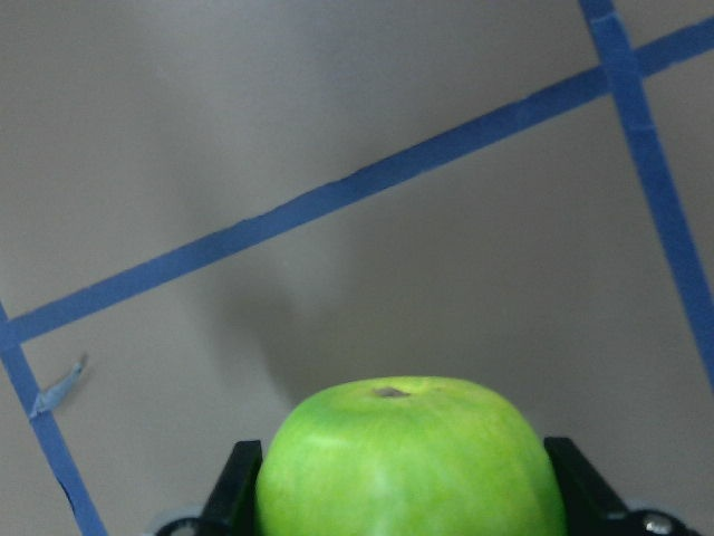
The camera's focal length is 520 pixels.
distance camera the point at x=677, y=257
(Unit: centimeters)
17.5 cm
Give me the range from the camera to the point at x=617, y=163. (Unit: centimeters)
17.4 cm
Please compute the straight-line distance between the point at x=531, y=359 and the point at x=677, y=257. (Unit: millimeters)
60 mm
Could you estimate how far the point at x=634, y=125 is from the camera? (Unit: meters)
0.172 m
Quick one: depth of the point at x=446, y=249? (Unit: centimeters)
18.1 cm
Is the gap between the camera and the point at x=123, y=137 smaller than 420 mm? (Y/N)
Y
